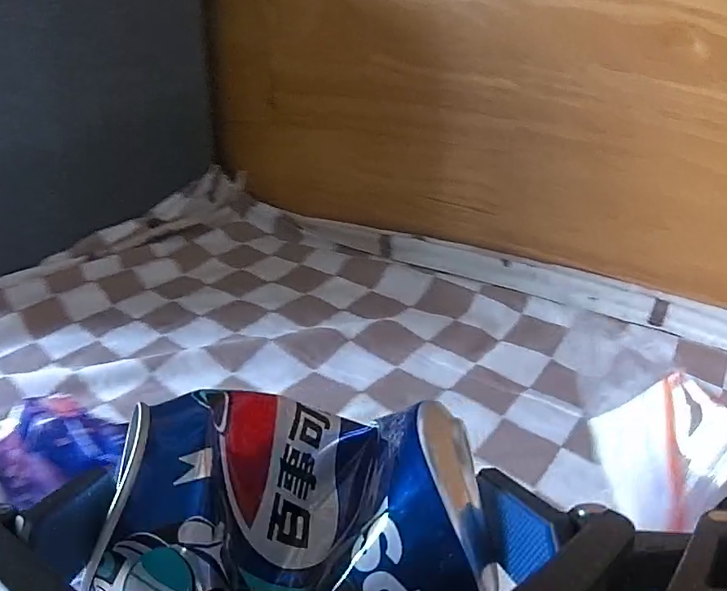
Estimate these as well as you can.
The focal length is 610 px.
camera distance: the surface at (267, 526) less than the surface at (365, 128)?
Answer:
yes
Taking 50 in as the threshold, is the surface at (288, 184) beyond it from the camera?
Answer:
no
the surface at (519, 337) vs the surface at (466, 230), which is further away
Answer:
the surface at (466, 230)
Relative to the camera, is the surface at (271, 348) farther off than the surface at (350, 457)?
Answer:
yes
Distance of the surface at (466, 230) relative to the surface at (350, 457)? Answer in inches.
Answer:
15 in
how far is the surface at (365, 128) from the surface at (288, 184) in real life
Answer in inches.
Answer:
5 in
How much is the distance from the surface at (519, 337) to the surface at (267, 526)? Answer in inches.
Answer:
13 in
